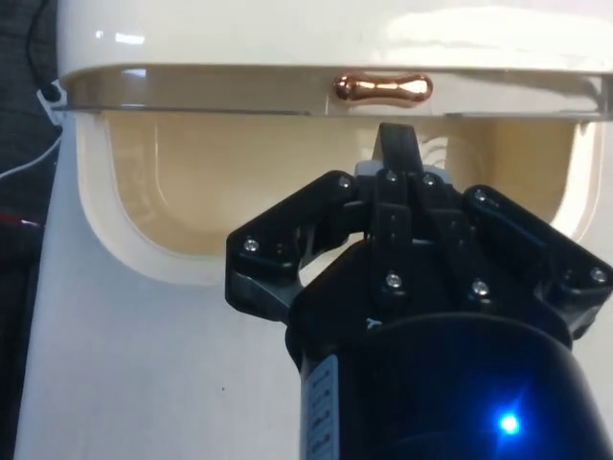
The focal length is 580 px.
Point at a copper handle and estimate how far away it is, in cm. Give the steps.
Position in the image: (407, 90)
Edge pixels: (333, 89), (432, 90)
Size in the image = sqrt((432 - 333)^2 + (90 - 89)^2) = 99 px
Actual size ≈ 4.4 cm
Depth = focal length * actual size / size in the image = 580 * 4.4 / 99 = 25.8 cm
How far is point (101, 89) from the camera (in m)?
0.26
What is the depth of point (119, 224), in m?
0.38
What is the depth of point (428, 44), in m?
0.26
